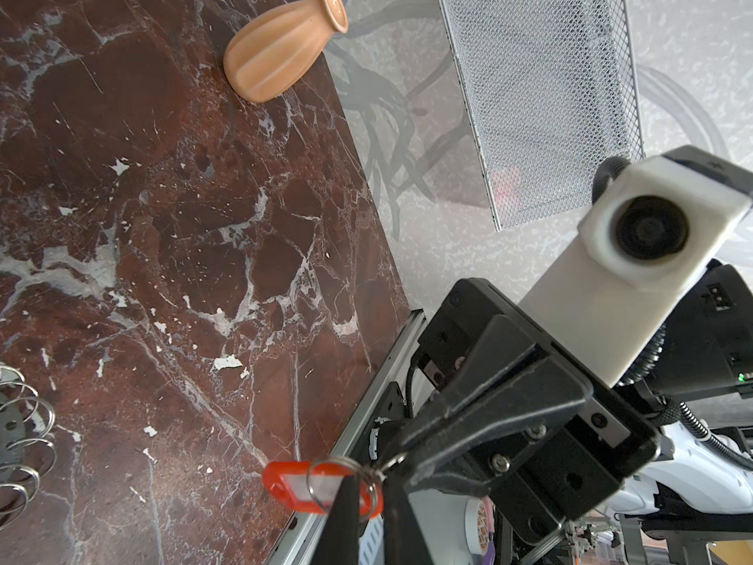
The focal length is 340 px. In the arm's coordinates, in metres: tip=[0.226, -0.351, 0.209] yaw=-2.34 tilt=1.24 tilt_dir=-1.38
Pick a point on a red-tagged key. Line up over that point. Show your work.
Red-tagged key: at (283, 475)
Spot straight below the gripper: (296, 492)
Error right in the image ≈ 0.001 m
Error up in the image ≈ 0.004 m
Image right, in the arm's axes = (cos(yaw), sin(yaw)) = (cos(-2.34), sin(-2.34)) = (-0.696, -0.718)
Image up, in the arm's axes = (-sin(yaw), cos(yaw)) = (0.718, -0.696)
Move = error right × image right + error up × image up = 0.001 × (-0.696, -0.718) + 0.004 × (0.718, -0.696) = (0.002, -0.004) m
Goal = tip + move = (0.226, -0.351) + (0.002, -0.004) = (0.228, -0.355) m
Distance to move = √(0.002² + (-0.004)²) = 0.004 m
Lined up before the move (within 0.02 m)? 0.004 < 0.02, so yes
